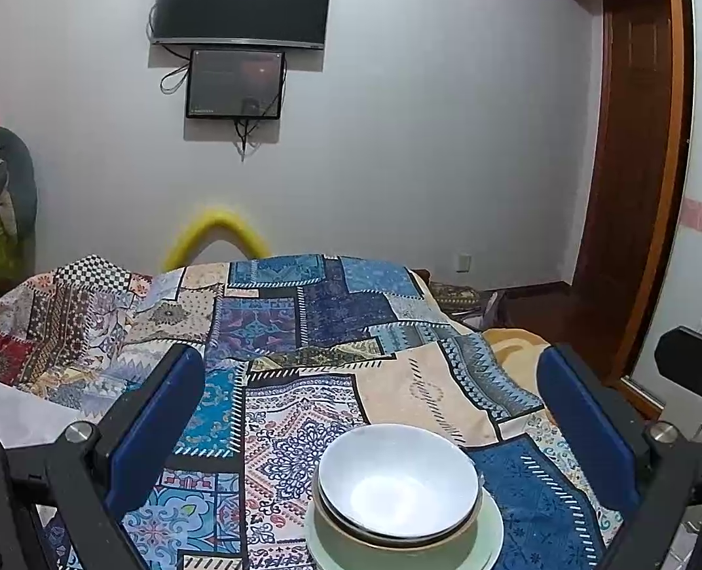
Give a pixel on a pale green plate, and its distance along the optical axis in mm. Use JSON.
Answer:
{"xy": [477, 563], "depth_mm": 292}

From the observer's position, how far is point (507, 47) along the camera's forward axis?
5.537 ft

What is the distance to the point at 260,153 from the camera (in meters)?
1.588

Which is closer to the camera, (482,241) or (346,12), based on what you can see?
(346,12)

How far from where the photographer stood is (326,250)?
6.076ft

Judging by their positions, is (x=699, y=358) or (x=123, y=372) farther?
(x=123, y=372)

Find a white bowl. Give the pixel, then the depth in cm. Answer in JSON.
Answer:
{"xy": [399, 484], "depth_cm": 36.7}

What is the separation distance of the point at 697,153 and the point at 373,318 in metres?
1.220

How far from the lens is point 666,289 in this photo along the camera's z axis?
1131mm

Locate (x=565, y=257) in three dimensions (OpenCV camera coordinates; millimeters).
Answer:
(1391, -147, 2349)

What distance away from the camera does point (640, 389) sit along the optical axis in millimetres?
1253

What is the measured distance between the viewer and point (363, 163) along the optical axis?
173.4 cm

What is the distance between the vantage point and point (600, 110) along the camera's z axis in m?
1.885

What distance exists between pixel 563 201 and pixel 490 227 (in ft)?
1.895

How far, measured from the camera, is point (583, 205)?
215.3 cm

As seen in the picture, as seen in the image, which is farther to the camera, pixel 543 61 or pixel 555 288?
pixel 555 288

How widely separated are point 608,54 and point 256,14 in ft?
6.504

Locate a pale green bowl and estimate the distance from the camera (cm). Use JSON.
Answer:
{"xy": [403, 558], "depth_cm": 27.8}

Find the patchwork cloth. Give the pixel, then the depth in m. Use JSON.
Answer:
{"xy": [306, 334], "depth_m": 0.852}

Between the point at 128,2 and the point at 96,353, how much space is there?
1.381 metres

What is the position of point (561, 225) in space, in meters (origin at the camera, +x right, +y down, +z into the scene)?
(1.309, -0.343, 2.239)
